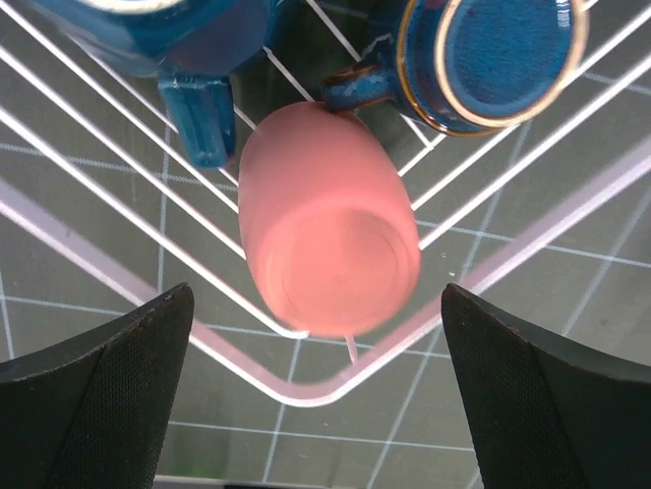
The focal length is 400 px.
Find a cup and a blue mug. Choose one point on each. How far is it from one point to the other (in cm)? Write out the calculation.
Cup: at (329, 233), depth ≈ 12.2 cm
Blue mug: at (466, 66), depth ≈ 12.6 cm
Offset across the image ≈ 6.9 cm
Depth offset = 12.6 − 12.2 = 0.4 cm
Total distance = √(offset across the image² + depth offset²) = √(6.9² + 0.4²) = 6.9 cm
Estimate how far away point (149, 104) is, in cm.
22.1
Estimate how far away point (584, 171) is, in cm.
25.6
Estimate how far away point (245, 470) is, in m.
0.37
